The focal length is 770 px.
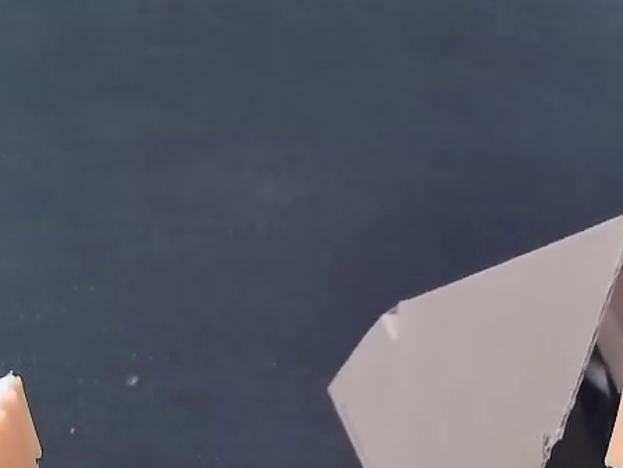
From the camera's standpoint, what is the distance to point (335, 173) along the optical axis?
1.325 feet

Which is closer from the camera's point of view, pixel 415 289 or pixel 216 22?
pixel 415 289

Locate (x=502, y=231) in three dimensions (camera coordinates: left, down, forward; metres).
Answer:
(-0.104, -0.002, 0.410)

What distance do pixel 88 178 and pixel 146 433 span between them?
0.132 meters

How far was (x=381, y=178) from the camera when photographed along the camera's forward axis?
1.340 feet

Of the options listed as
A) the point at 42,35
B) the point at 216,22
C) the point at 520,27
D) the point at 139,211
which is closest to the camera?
the point at 139,211

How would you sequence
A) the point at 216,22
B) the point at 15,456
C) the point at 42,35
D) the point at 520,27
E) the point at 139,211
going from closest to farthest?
the point at 15,456 < the point at 139,211 < the point at 42,35 < the point at 216,22 < the point at 520,27

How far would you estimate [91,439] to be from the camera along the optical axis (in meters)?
0.309

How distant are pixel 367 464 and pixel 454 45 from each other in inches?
10.95

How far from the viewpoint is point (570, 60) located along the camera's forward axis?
498 mm

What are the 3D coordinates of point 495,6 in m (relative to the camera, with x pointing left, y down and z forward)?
(-0.129, -0.162, 0.508)

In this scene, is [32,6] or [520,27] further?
[520,27]

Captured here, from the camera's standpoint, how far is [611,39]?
52.6 cm

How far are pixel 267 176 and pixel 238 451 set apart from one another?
0.143 meters

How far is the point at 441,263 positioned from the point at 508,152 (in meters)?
0.094

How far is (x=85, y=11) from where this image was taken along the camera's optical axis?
424mm

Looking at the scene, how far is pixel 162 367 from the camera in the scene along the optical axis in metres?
0.332

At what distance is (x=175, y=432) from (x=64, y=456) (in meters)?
0.051

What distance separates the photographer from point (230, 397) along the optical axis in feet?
1.092

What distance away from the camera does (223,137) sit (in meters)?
0.399

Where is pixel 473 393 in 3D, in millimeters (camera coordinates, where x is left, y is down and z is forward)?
(-43, 42, 199)

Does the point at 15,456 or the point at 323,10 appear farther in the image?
the point at 323,10

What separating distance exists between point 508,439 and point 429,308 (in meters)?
0.078
